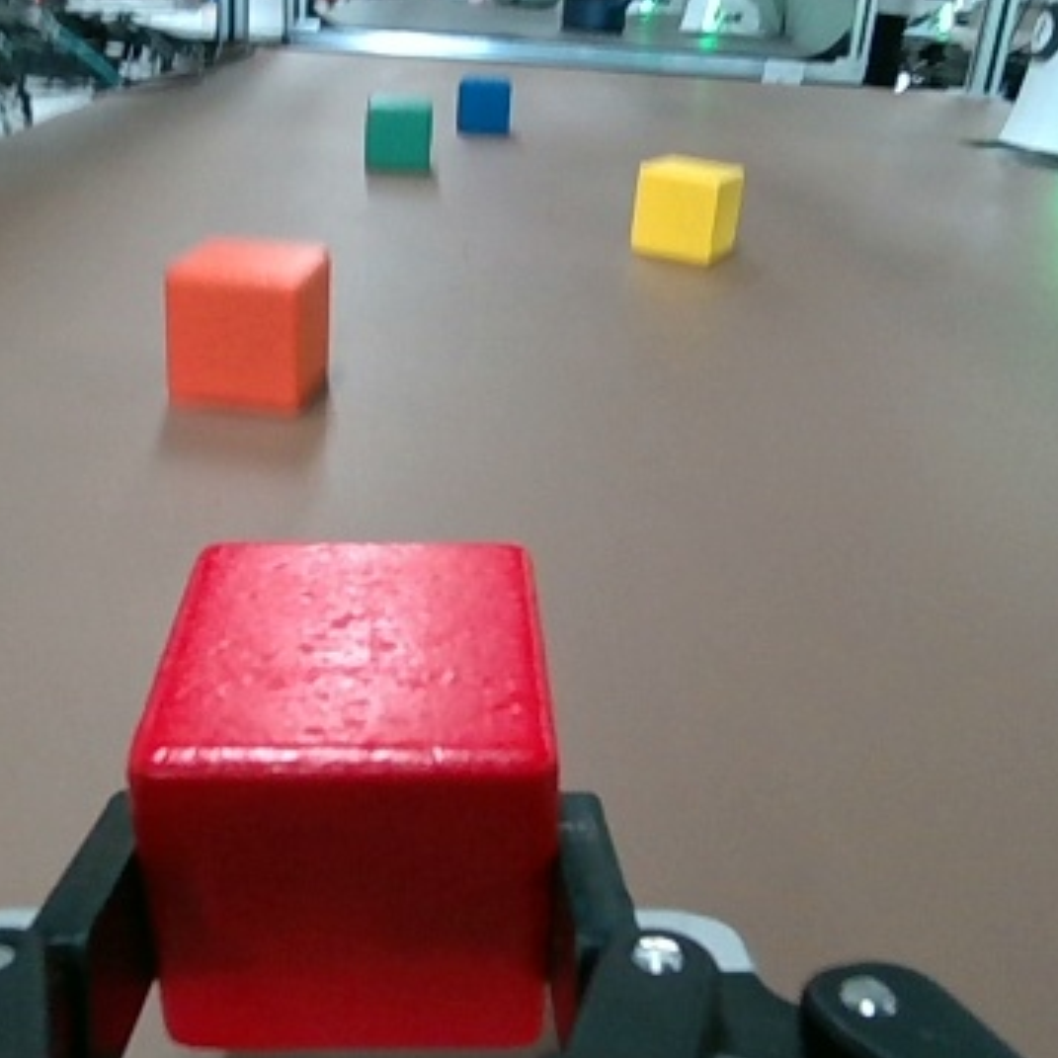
- Trimming the picture strip by strip from its bottom, does the red block @ (345, 760) survive longer than the blue cube @ (484, 108)?
- No
- Which of the blue cube @ (484, 108) or the red block @ (345, 760) would a ball rolled straight from the camera at constant speed hit first, if aimed at each in turn?
- The red block
- If this image loads line by line from the bottom up, which of the blue cube @ (484, 108) or the red block @ (345, 760) appears on screen first?
- The red block
- The red block @ (345, 760) sits toward which compass direction, east or west, if this photo was taken with the camera level and looking south?
- East
